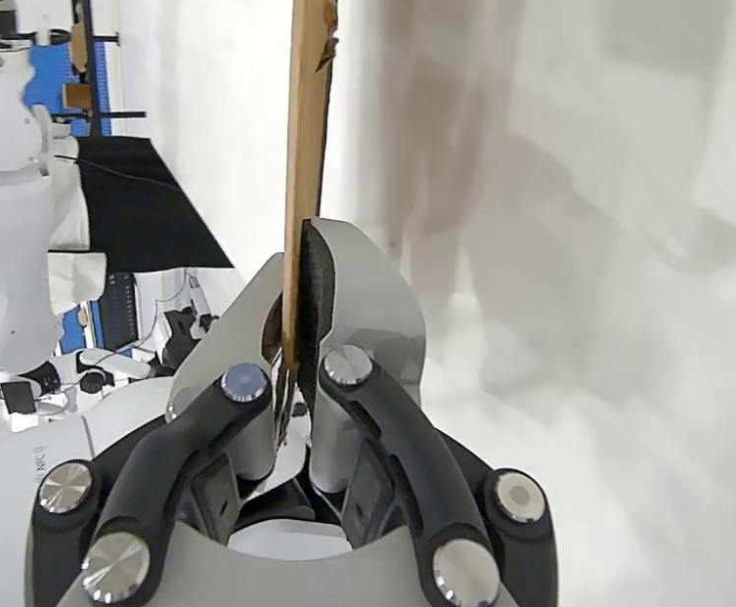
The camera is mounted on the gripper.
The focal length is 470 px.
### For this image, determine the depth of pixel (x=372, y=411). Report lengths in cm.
Looks like 8.4 cm.

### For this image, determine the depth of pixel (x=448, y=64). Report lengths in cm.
Looks like 18.3 cm.

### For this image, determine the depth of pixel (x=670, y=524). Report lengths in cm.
Looks like 15.6 cm.

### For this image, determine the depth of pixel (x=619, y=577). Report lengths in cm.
Looks like 17.6 cm.

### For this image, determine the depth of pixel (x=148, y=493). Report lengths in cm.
Looks like 6.7 cm.

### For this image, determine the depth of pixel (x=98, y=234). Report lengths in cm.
Looks like 80.6 cm.

